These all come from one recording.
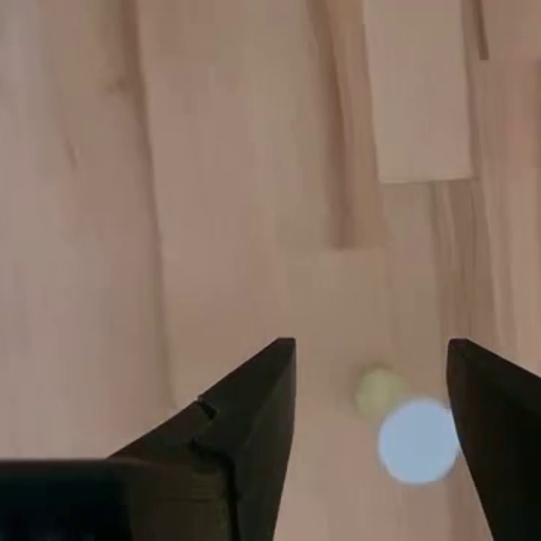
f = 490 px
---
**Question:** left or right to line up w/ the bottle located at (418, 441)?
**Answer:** Right

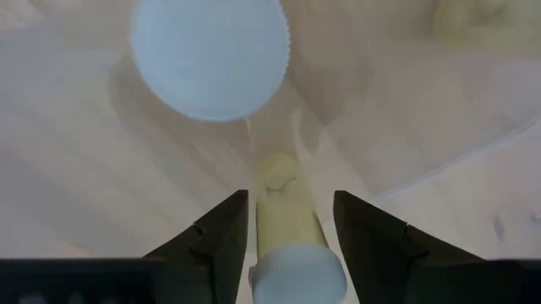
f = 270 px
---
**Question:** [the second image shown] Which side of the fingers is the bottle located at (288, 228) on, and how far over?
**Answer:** Left: 0.004 m

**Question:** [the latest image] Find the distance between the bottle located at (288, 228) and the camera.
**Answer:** Roughly 0.093 m

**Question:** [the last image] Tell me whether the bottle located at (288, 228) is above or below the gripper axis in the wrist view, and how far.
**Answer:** Down: 0.001 m

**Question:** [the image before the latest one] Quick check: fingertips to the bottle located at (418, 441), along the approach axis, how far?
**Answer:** Roughly 0.027 m

